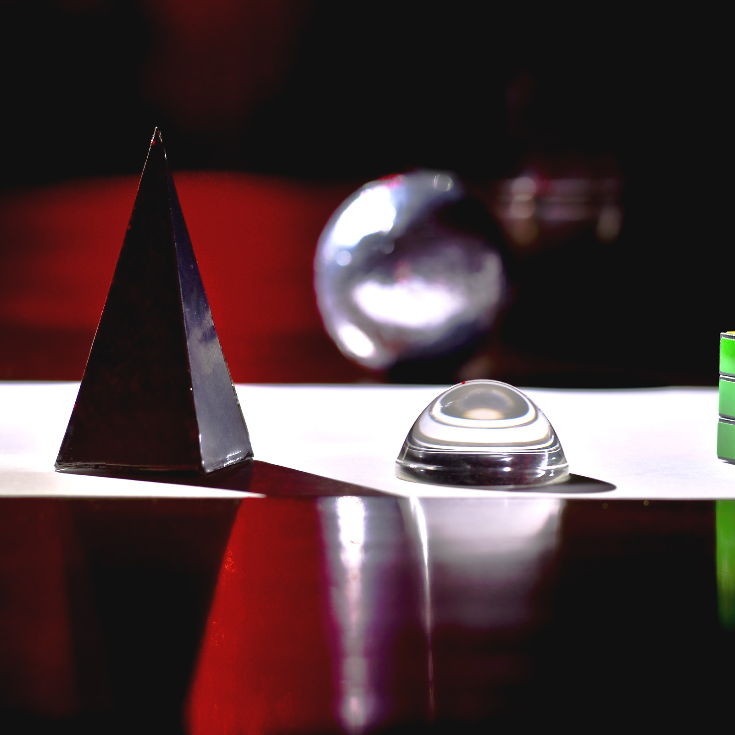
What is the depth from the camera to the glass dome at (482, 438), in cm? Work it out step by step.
Edges: (396, 458), (568, 465)
Actual span parallel to the image plane: about 7.5 cm
Span in pixels = sqrt((568 - 396)^2 + (465 - 458)^2) = 172 px
Focal length: about 4120 px
Distance = focal length * actual span / span in pixels = 4120 * 7.5 / 172 = 179.7 cm
